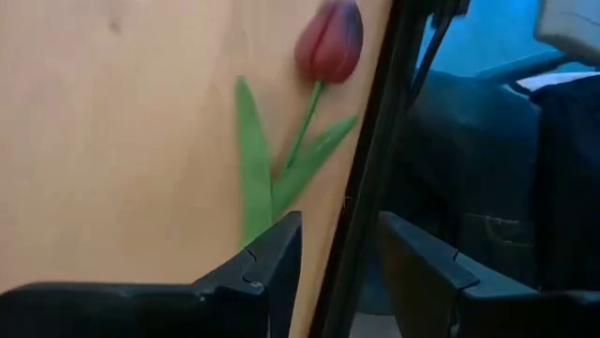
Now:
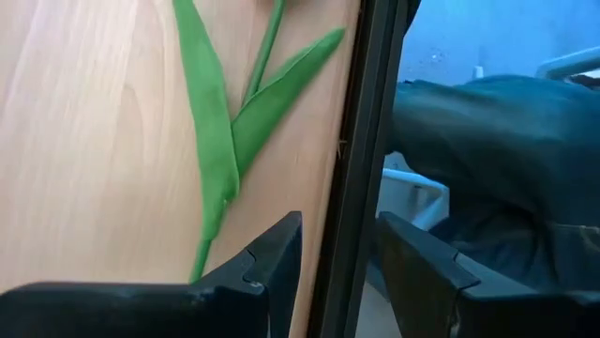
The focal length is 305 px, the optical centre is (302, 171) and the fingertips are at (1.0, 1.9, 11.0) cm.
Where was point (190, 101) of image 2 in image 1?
[242, 172]
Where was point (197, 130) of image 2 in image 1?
[246, 193]
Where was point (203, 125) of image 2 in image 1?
[249, 186]
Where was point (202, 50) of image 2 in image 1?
[253, 132]
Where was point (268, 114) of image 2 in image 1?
[298, 179]
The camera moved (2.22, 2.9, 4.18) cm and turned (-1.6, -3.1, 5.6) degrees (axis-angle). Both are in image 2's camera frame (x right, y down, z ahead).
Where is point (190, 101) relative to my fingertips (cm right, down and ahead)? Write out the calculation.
Same point in image 1: (242, 172)
Lens distortion: small
Corrected for the turn = (242, 172) rotated by (1.6, 3.1, -5.6) degrees = (259, 169)
Parallax in x = 259 - 190 = 69 px
Pixels from centre = 259 - 302 = -43 px
Depth = (focal length · move right - pixels from centre · move ahead) / parallax = (305 · 2.22 - (-43) · 4.18) / 69 = (677.1 - (-179.74)) / 69 = 856.84 / 69 = 12.4 cm
Right of the camera = (x - centre x) · depth / focal length = (190 - 302) · 12.4 / 305 = -4.6 cm
Down from the camera = (y - centre y) · depth / focal length = (101 - 171) · 12.4 / 305 = -2.8 cm
From the fingertips = (right, down, depth) - fingertips = (-4.6, -2.8, 12.4) - (1.0, 1.9, 11.0) = (-5.6, -4.7, 1.4) cm
Between the fingers? no
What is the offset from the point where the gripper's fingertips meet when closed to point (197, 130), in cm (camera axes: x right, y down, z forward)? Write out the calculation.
Same point in image 1: (246, 193)
Lens distortion: small
Corrected for the turn = (246, 193) rotated by (1.6, 3.1, -5.6) degrees = (265, 189)
Parallax in x = 265 - 197 = 68 px
Pixels from centre = 265 - 302 = -37 px
Depth = (focal length · move right - pixels from centre · move ahead) / parallax = (305 · 2.22 - (-37) · 4.18) / 68 = (677.1 - (-154.66)) / 68 = 831.76 / 68 = 12.2 cm
Right of the camera = (x - centre x) · depth / focal length = (197 - 302) · 12.2 / 305 = -4.2 cm
Down from the camera = (y - centre y) · depth / focal length = (130 - 171) · 12.2 / 305 = -1.6 cm
From the fingertips = (right, down, depth) - fingertips = (-4.2, -1.6, 12.2) - (1.0, 1.9, 11.0) = (-5.2, -3.5, 1.2) cm
Between the fingers? no
